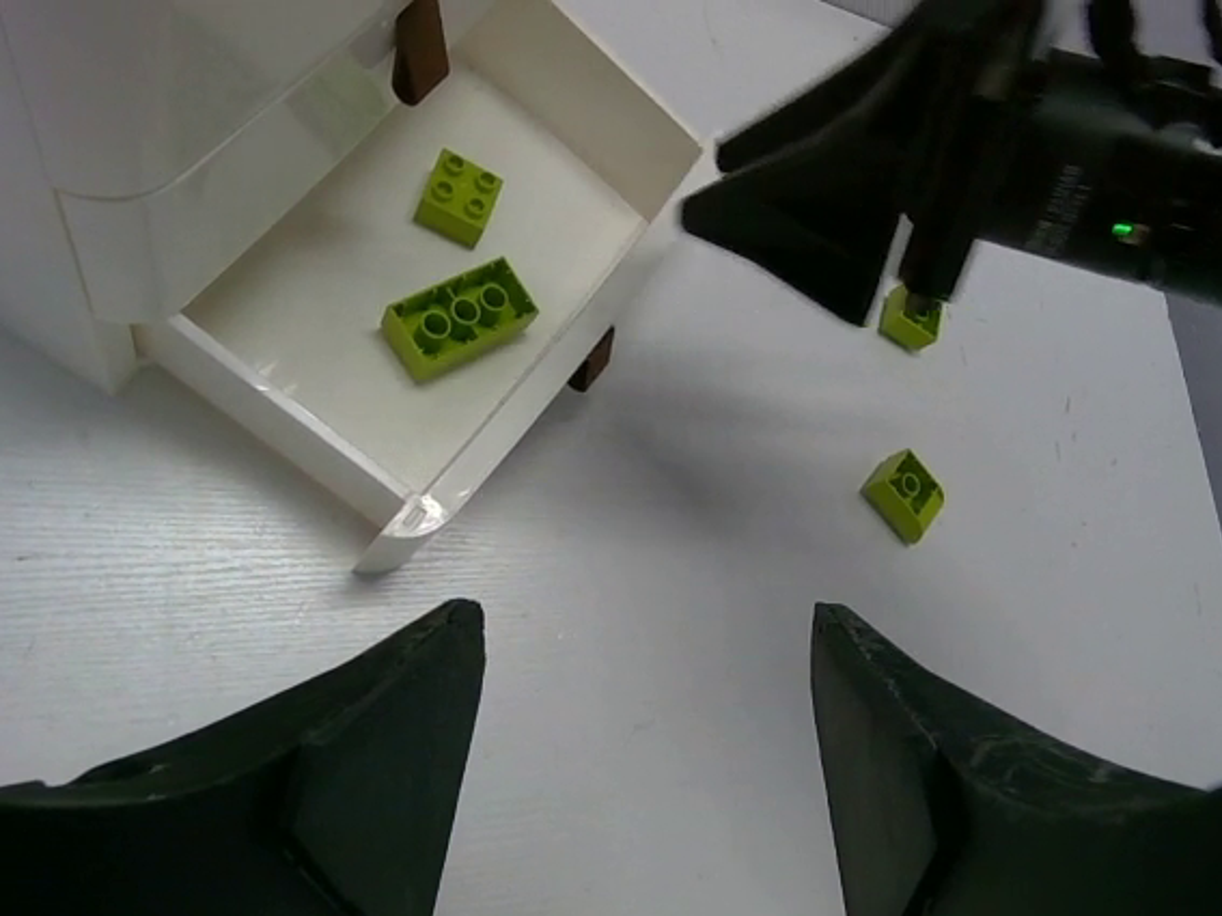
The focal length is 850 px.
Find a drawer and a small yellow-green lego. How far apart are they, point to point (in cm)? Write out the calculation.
Drawer: at (281, 343), depth ≈ 37.3 cm
Small yellow-green lego: at (462, 192), depth ≈ 40.6 cm
Gap in the image plane ≈ 10.8 cm
Depth gap = 40.6 − 37.3 = 3.3 cm
Straight-line distance = √(gap in the image plane² + depth gap²) = √(10.8² + 3.3²) = 11.3 cm
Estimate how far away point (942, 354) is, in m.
0.58
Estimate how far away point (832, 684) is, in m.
0.12
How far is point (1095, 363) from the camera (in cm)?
66.0
